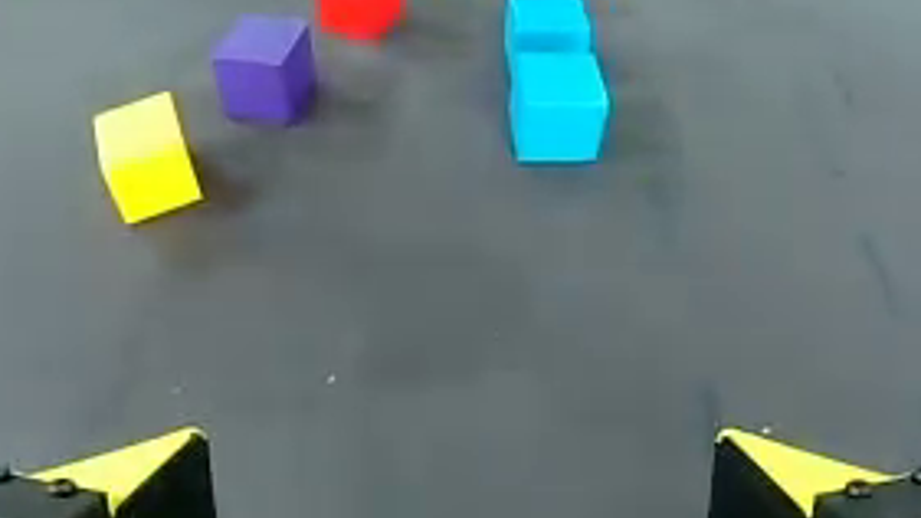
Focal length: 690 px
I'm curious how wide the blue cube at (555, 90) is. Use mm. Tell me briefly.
I'd say 35 millimeters.
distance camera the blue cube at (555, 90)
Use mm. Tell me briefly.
Depth: 242 millimeters.
